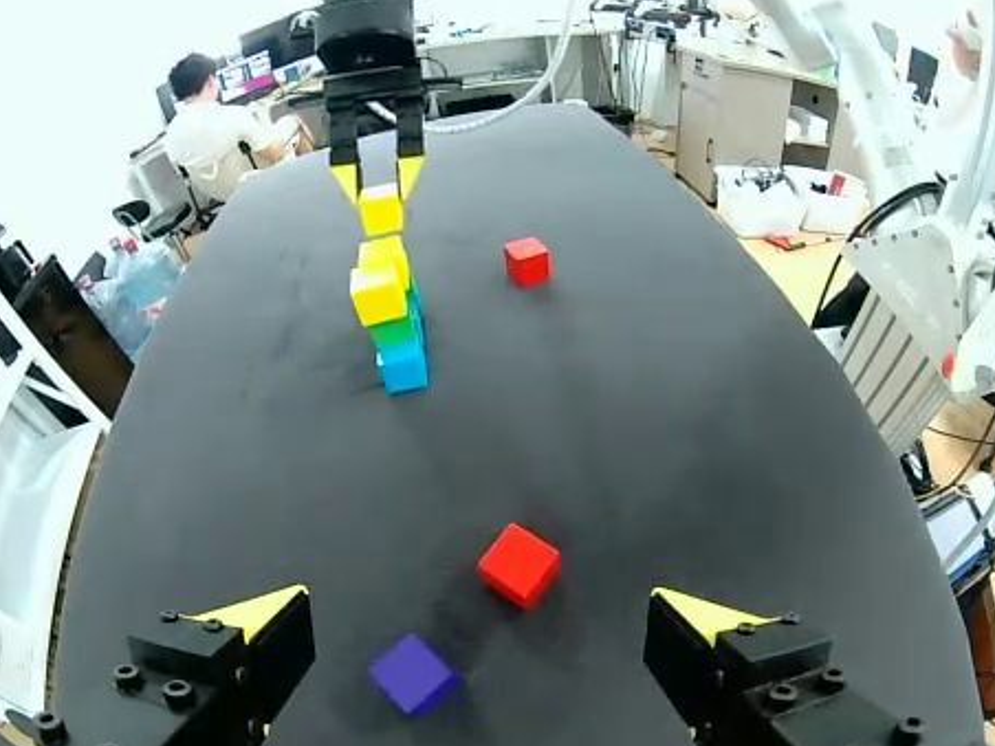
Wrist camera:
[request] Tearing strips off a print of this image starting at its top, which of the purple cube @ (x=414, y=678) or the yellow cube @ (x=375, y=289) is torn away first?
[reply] the yellow cube
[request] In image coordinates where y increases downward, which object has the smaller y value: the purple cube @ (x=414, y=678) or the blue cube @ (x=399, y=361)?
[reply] the blue cube
